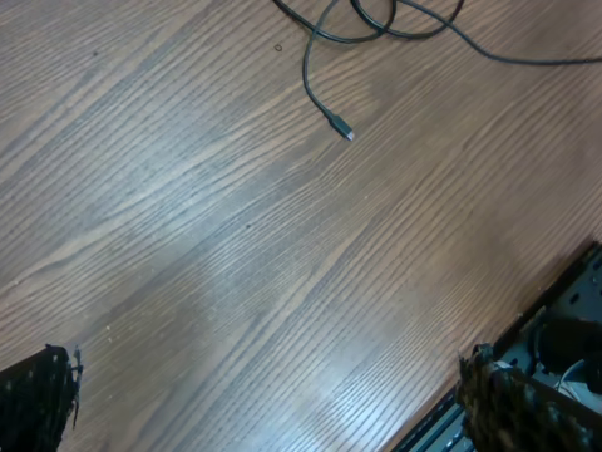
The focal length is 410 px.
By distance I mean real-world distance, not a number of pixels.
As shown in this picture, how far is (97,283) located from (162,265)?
0.196 ft

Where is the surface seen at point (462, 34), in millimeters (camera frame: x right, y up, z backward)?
(190, 226, -493)

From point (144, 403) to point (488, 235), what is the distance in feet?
1.34

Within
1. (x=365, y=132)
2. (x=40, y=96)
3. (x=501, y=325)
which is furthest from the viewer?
(x=501, y=325)

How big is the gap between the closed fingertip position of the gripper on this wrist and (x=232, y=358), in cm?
31.6

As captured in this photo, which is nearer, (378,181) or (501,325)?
(378,181)

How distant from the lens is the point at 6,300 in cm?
33.6

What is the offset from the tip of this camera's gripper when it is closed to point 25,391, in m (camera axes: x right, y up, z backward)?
(-0.046, 0.002, 0.020)

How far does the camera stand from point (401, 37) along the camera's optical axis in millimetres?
467

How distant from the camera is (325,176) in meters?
0.43

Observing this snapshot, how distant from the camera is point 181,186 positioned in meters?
0.39

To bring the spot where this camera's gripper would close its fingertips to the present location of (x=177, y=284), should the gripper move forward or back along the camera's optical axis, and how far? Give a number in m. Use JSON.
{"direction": "forward", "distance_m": 0.285}

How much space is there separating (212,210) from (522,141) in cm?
38.2

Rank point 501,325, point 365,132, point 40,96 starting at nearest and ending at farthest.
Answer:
point 40,96
point 365,132
point 501,325

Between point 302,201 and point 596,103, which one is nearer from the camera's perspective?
point 302,201

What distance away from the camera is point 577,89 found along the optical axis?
1.771 feet

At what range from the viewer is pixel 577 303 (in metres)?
0.48

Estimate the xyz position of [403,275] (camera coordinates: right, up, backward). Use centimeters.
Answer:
(11.0, -5.4, -45.0)

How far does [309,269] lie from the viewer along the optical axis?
1.376ft

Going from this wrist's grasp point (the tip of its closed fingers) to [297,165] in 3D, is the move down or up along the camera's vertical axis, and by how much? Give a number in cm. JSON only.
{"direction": "up", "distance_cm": 9.7}

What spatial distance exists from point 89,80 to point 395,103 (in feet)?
1.04

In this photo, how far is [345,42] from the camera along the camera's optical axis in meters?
0.45

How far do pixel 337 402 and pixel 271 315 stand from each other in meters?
0.11

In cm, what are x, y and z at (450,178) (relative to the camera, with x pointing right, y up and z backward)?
(17.0, 5.4, -47.6)

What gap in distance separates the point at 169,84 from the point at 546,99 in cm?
45.3

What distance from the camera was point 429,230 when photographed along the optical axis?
0.46 meters
